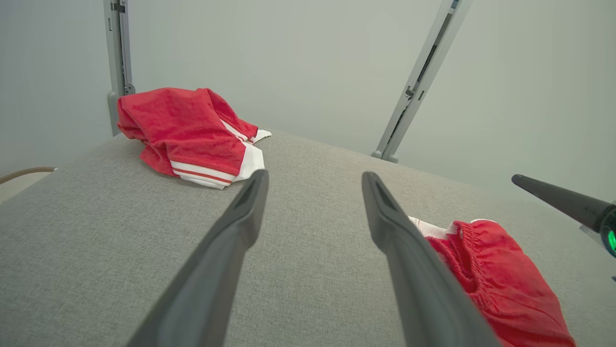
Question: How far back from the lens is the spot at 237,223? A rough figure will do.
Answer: approx. 75 mm

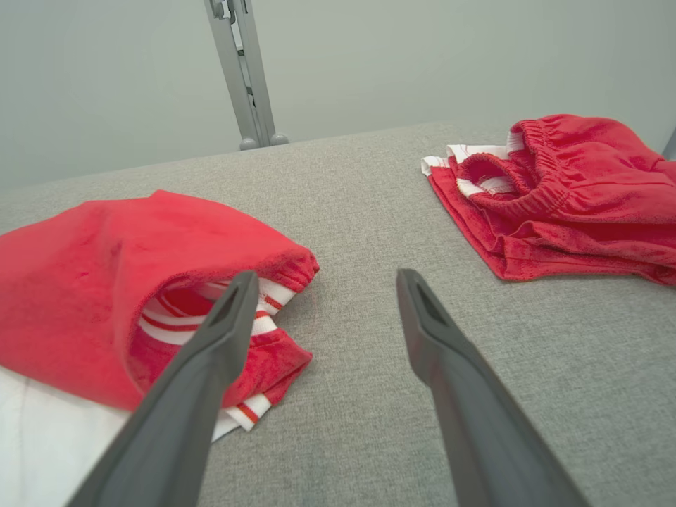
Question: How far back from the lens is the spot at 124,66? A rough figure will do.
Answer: approx. 631 mm

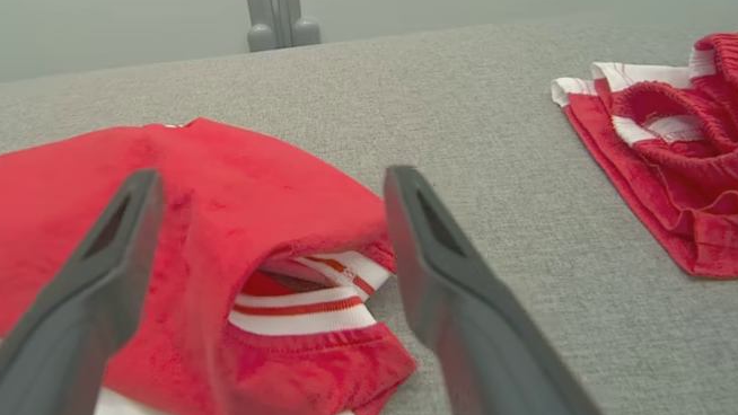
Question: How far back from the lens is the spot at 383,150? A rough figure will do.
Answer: approx. 333 mm

